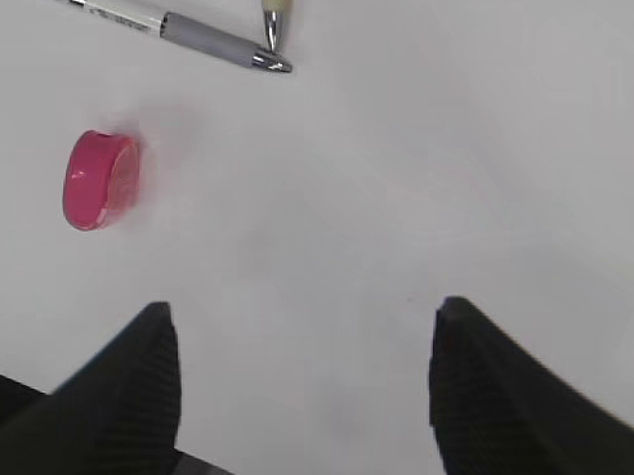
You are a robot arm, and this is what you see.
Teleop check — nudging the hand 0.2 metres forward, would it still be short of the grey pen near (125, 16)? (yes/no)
No
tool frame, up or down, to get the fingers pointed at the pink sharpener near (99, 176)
Down
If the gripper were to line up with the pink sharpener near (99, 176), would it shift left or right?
Left
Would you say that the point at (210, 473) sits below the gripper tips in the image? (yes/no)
Yes
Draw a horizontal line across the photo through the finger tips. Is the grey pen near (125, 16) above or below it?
Above
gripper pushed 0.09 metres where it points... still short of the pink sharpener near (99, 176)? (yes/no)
Yes
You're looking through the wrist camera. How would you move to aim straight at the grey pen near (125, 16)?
Left: 0.070 metres and up: 0.028 metres
